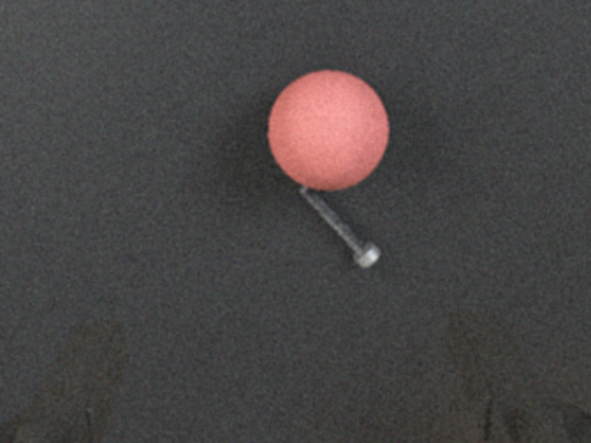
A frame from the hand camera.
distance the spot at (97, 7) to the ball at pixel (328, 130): 0.08 m
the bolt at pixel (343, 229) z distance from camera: 0.25 m
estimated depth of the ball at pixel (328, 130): 0.21 m
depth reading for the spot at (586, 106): 0.24 m
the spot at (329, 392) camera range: 0.28 m
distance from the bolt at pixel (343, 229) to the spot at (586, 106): 0.08 m
